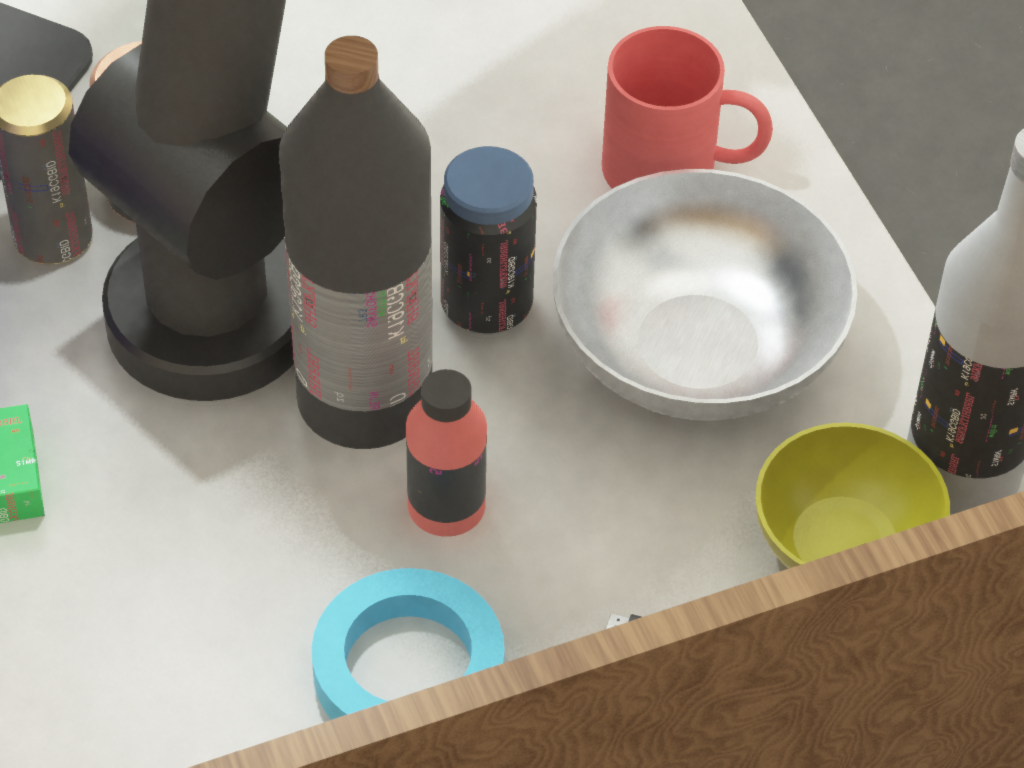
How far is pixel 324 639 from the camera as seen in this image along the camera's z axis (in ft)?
5.407

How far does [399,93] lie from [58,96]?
0.933 feet

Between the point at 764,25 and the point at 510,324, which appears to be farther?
the point at 764,25

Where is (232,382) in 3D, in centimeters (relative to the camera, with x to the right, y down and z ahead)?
(-17.8, -0.1, 177.0)

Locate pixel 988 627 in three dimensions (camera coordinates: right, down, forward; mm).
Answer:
(269, 137, 1563)

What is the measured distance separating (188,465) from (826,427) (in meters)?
0.402

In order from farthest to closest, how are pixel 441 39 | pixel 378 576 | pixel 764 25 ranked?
pixel 764 25
pixel 441 39
pixel 378 576

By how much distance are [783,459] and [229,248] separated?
0.366m

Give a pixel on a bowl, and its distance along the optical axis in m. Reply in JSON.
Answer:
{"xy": [703, 293], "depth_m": 1.842}

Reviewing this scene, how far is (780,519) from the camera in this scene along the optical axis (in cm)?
172.1

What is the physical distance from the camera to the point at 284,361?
178.7 cm

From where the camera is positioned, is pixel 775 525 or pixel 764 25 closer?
pixel 775 525

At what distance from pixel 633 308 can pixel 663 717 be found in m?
0.406

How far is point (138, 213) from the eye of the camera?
5.487 feet

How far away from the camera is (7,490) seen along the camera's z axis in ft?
5.589

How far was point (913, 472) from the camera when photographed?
1722mm

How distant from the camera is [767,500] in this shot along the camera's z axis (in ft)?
5.619

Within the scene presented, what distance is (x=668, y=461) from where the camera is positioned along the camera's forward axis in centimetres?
176.3
